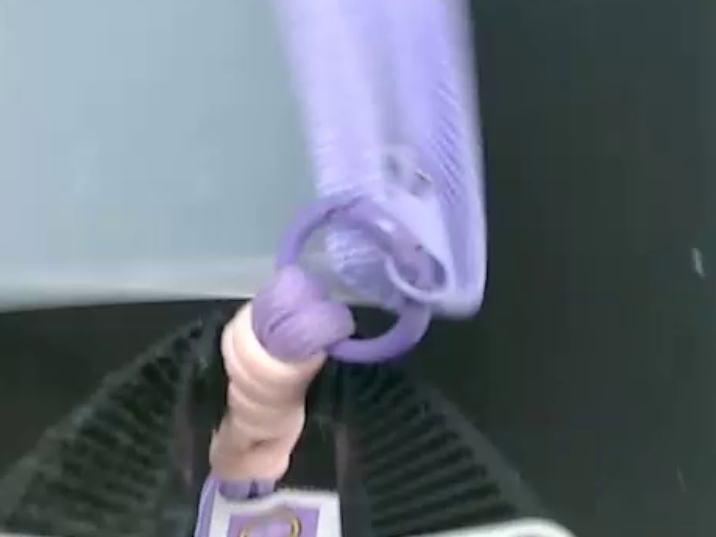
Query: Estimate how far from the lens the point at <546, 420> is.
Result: 11.9 inches
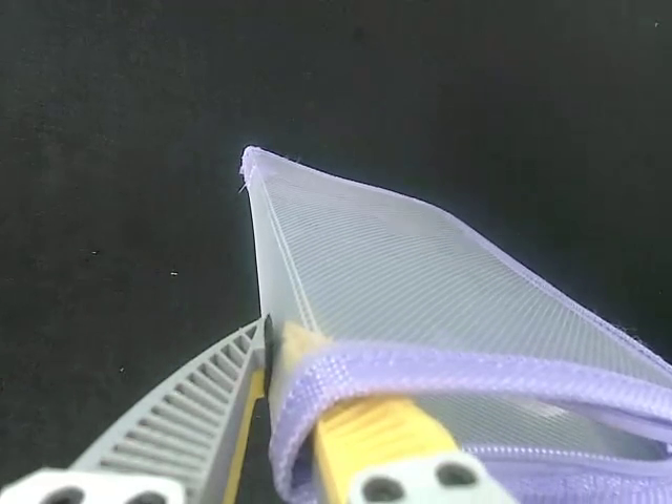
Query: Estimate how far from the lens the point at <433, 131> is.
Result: 12.0 inches
